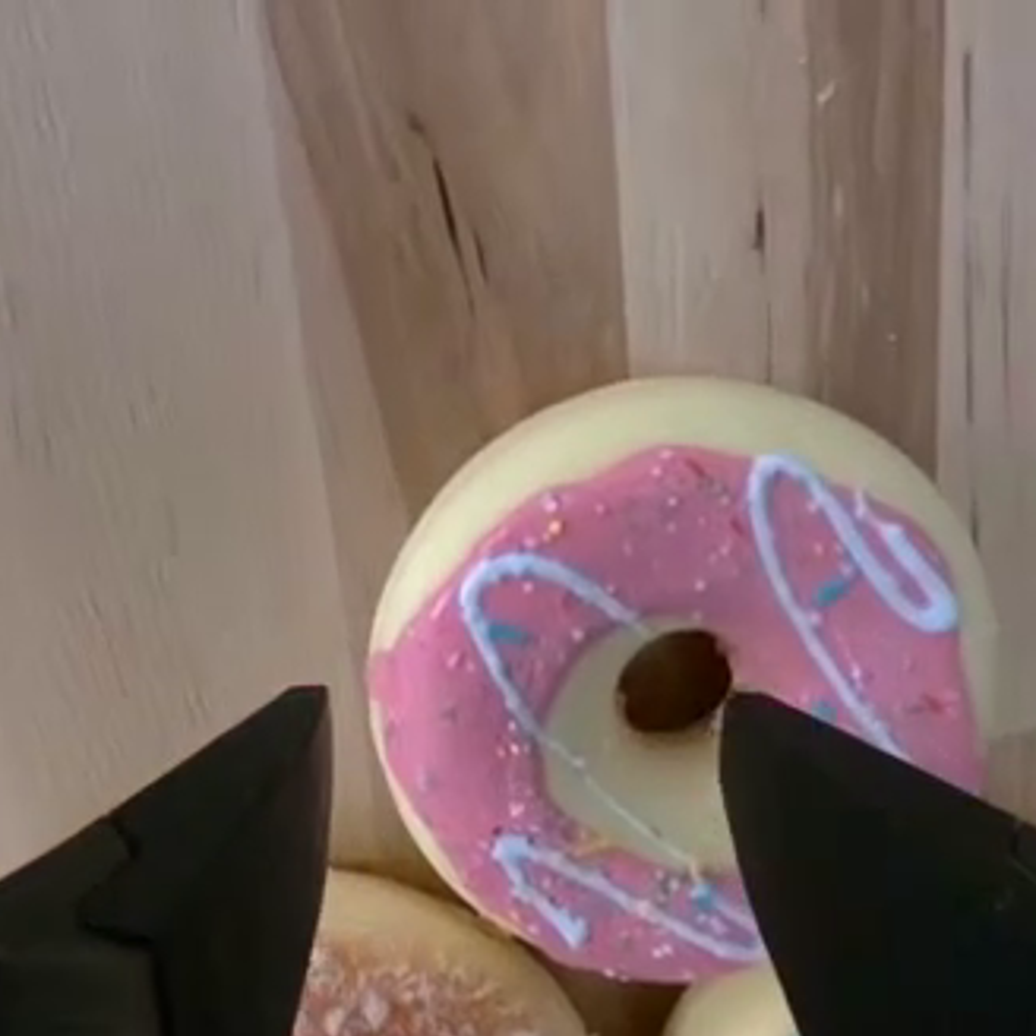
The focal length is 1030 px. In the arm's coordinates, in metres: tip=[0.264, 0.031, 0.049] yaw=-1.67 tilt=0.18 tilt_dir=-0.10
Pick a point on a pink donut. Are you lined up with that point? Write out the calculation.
Pink donut: at (690, 702)
Spot straight below the gripper: (522, 704)
Error right in the image ≈ 0.026 m
Error up in the image ≈ -0.006 m
Image right, in the arm's axes = (cos(yaw), sin(yaw)) = (cos(-1.67), sin(-1.67)) = (-0.099, -0.995)
Image up, in the arm's axes = (-sin(yaw), cos(yaw)) = (0.995, -0.099)
Move = error right * image right + error up * image up = 0.026 * (-0.099, -0.995) + (-0.006) * (0.995, -0.099) = (-0.009, -0.025) m
Target = tip + move = (0.264, 0.031) + (-0.009, -0.025) = (0.255, 0.006) m
Length of the move = sqrt((-0.009)^2 + (-0.025)^2) = 0.027 m
Lined up (within 0.02 m)? 0.027 >= 0.02, so no
